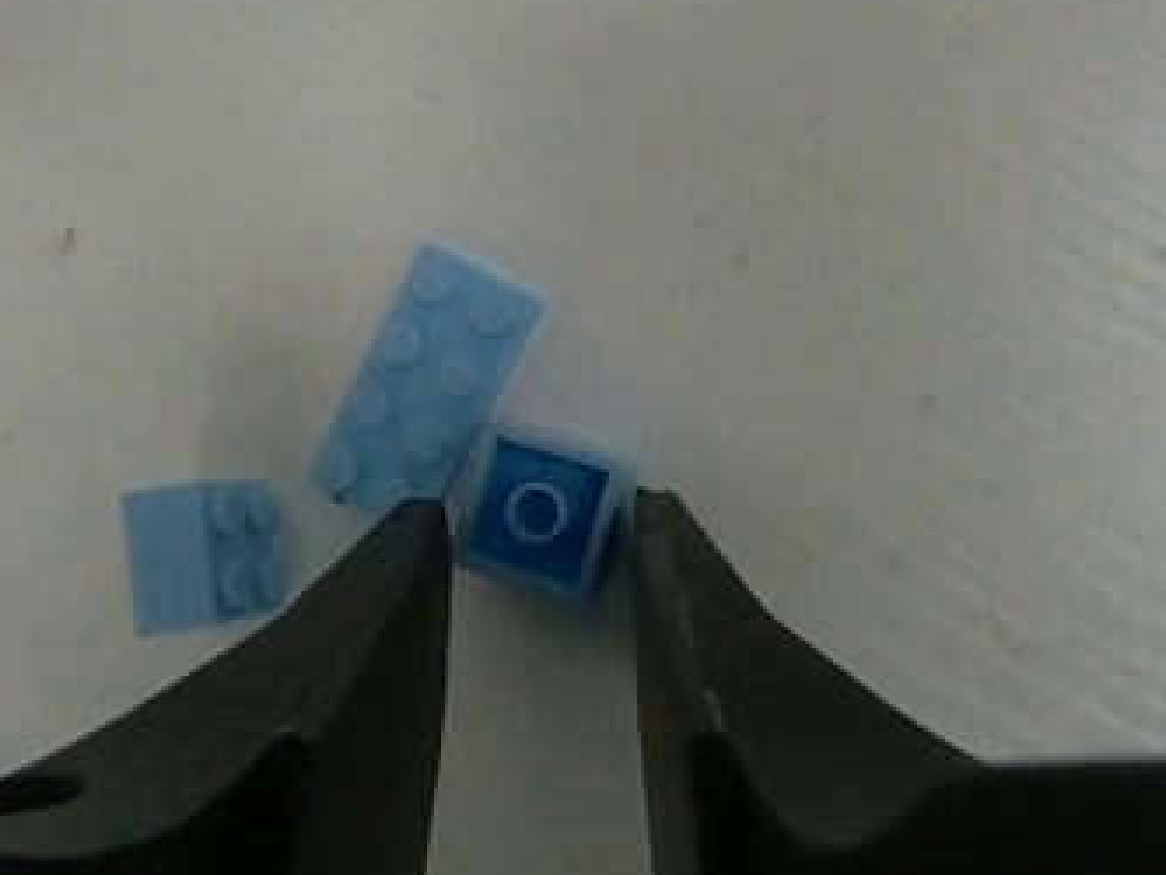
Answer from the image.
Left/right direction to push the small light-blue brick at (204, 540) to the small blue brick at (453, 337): right.
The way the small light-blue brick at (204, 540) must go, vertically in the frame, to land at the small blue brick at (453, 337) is up.
